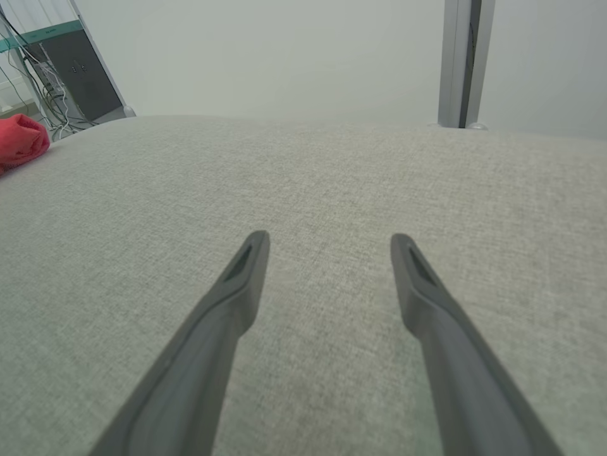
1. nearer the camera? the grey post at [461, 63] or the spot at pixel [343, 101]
the grey post at [461, 63]
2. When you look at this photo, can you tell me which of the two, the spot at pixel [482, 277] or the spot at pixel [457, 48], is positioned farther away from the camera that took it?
the spot at pixel [457, 48]
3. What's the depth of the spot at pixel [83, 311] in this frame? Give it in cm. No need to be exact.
approximately 15 centimetres
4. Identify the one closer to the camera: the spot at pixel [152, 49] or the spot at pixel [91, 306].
the spot at pixel [91, 306]
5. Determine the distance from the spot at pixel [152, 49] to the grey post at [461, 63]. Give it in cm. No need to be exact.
approximately 73 centimetres
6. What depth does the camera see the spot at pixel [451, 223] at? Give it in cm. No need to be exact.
approximately 14 centimetres
